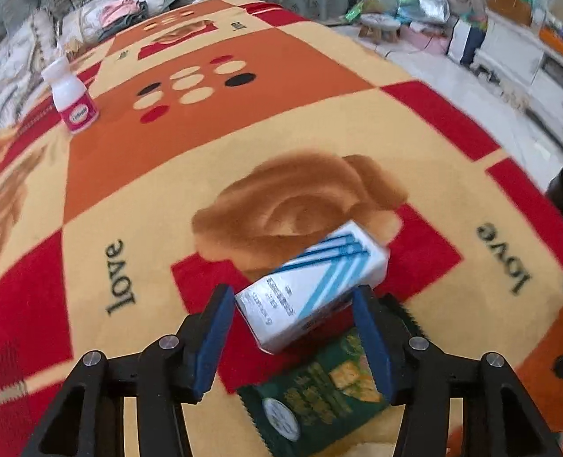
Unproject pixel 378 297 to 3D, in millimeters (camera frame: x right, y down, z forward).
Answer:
(53, 38, 141)

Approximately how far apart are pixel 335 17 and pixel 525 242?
7.698ft

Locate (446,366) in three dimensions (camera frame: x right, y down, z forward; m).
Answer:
(0.049, 0.042, 0.064)

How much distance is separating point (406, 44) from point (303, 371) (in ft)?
6.478

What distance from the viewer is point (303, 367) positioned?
0.380ft

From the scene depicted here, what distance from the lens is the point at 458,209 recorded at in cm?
16.3

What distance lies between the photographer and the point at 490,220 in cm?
15.5

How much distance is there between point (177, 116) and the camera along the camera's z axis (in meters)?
0.246

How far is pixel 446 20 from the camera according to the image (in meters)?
1.186

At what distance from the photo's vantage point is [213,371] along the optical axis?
3.25 inches

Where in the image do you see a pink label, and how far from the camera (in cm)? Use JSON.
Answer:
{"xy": [80, 115], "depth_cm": 25.8}

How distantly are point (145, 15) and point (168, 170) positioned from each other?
121.0cm

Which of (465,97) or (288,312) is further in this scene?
(465,97)

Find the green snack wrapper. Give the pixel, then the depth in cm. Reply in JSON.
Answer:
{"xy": [319, 397], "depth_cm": 10.7}

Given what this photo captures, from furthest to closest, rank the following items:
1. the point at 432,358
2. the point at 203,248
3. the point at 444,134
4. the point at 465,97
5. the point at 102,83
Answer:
the point at 465,97, the point at 102,83, the point at 444,134, the point at 203,248, the point at 432,358

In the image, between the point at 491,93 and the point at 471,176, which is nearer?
the point at 471,176

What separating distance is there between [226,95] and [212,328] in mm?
242

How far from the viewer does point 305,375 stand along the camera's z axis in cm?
11.4

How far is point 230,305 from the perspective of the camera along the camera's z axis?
113 millimetres
